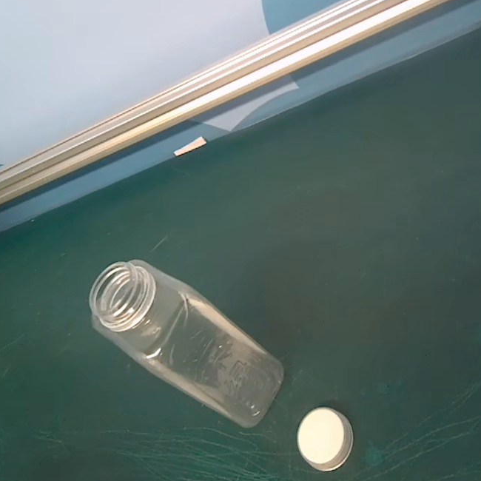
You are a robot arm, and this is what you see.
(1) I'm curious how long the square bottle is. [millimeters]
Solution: Around 161 mm long.
